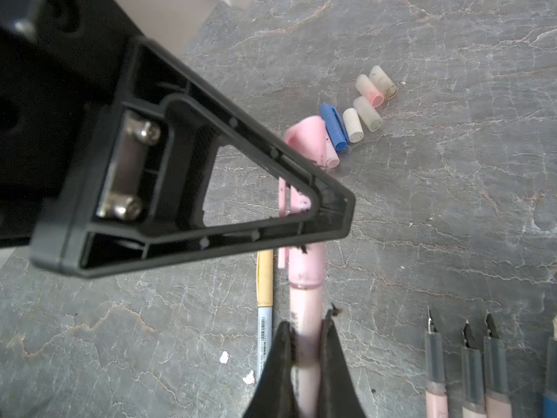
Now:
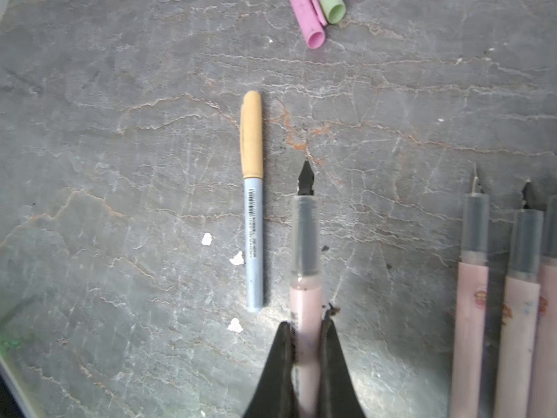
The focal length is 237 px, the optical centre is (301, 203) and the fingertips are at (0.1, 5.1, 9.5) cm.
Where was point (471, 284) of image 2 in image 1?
[435, 412]
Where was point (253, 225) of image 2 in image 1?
[263, 349]
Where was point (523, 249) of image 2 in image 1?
[470, 382]
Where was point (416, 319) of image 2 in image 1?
out of view
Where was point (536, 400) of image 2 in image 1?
out of view
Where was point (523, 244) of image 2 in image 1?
[470, 378]
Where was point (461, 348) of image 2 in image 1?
out of view
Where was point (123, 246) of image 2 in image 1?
[151, 360]
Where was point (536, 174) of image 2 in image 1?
[473, 315]
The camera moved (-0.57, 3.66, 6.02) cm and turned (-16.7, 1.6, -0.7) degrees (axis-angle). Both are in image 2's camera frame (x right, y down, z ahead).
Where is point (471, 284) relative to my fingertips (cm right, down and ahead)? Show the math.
In image 1: (435, 412)
Lens distortion: small
Without the rotation = (435, 412) rotated by (16.7, -1.6, 0.7) degrees = (402, 311)
Parallax in x = 402 - 471 = -69 px
Pixels from centre = 402 - 301 = 101 px
Depth = (focal length · move right - pixels from centre · move ahead) / parallax = (237 · (-0.57) - 101 · 6.02) / (-69) = (-135.09 - 608.02) / (-69) = -743.11 / (-69) = 10.8 cm
Right of the camera ≈ 7.7 cm
Down from the camera ≈ 3.4 cm
Offset = (right, down, depth) - fingertips = (7.7, 3.4, 10.8) - (0.1, 5.1, 9.5) = (7.6, -1.7, 1.3) cm
Would the fingertips close on that exact spot? no
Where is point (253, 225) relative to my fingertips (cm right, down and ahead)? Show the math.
In image 1: (263, 349)
Lens distortion: small, but non-square pixels can throw off triangulation
Depth ≈ 15.4 cm
Right of the camera ≈ -3.2 cm
Down from the camera ≈ 1.3 cm
Offset = (right, down, depth) - fingertips = (-3.2, 1.3, 15.4) - (0.1, 5.1, 9.5) = (-3.3, -3.8, 5.9) cm
Would the fingertips close on that exact spot? no
